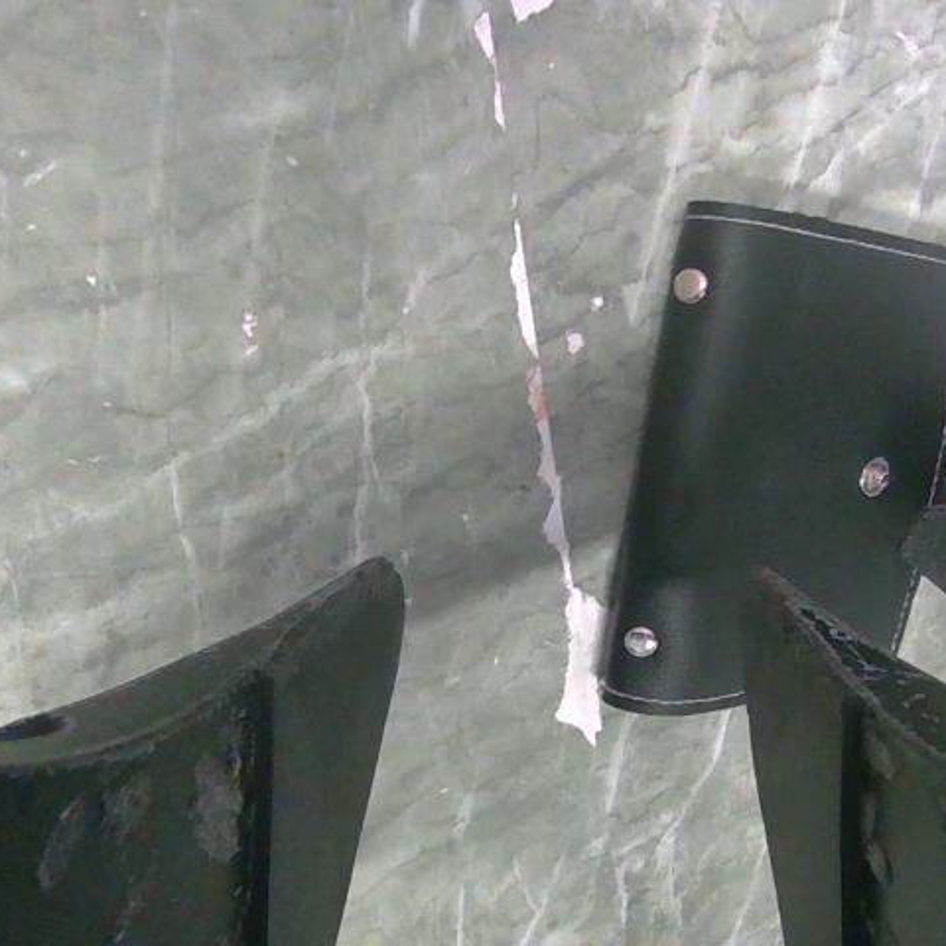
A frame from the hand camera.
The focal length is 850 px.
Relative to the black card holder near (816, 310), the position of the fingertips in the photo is lower.
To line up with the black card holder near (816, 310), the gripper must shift right.
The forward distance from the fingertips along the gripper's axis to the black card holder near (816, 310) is 55 mm.
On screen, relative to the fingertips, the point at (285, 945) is lower.
